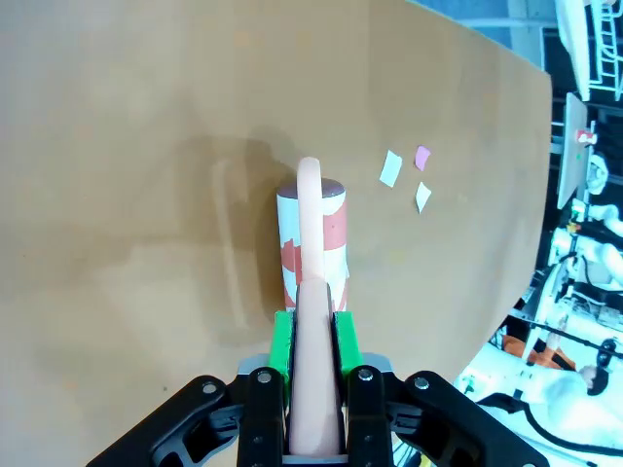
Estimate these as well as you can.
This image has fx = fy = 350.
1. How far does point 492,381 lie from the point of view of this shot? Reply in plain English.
Close to 0.835 m.
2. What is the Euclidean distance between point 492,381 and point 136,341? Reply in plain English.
It's about 0.957 m.
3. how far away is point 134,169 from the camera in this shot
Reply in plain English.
It's 0.151 m away.
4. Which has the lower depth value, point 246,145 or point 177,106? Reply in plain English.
Point 177,106 is nearer.
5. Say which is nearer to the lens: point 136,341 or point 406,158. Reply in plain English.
Point 136,341, it seems.
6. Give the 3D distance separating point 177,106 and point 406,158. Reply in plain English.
About 0.204 m, straight-line.
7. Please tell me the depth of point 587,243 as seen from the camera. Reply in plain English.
I'd say 1.449 m.
